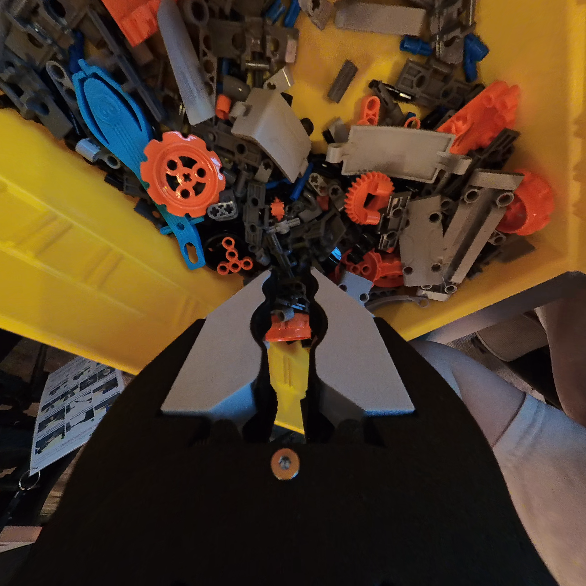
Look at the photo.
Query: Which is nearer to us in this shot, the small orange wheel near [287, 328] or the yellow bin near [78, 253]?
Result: the yellow bin
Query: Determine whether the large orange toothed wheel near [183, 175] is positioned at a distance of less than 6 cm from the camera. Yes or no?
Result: no
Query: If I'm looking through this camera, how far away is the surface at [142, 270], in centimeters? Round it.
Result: 13 cm
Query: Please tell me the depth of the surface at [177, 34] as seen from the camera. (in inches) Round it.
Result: 4 in
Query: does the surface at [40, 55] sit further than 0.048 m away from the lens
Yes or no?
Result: yes
